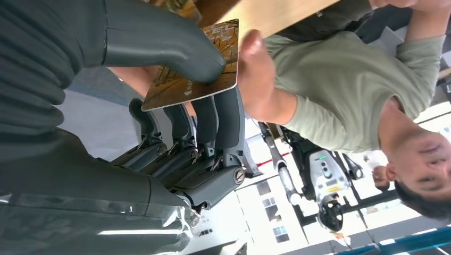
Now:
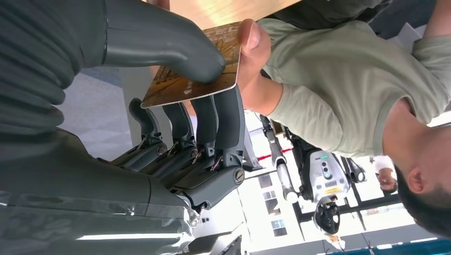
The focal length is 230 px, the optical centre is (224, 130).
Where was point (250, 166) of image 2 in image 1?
[250, 173]
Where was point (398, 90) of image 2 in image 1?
[387, 90]
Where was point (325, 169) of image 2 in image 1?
[325, 168]
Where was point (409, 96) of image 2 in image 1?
[397, 95]
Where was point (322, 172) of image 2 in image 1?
[322, 172]
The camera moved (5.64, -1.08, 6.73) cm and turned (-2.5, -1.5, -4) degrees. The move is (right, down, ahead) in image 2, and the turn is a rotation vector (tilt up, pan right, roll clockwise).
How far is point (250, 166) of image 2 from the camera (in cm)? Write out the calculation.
In image 1: (250, 173)
Lens distortion: small
Without the rotation = (250, 173) rotated by (2.5, 1.5, 4) degrees = (253, 165)
Disparity in x = 253 - 250 = 3 px, too small to triangulate
Depth by eye ≈ 325.3 cm
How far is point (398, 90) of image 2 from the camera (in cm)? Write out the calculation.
In image 1: (387, 90)
Lens distortion: small
Without the rotation = (387, 90) rotated by (2.5, 1.5, 4) degrees = (400, 91)
Disparity in x = 400 - 398 = 2 px, too small to triangulate
Depth by eye ≈ 51.2 cm
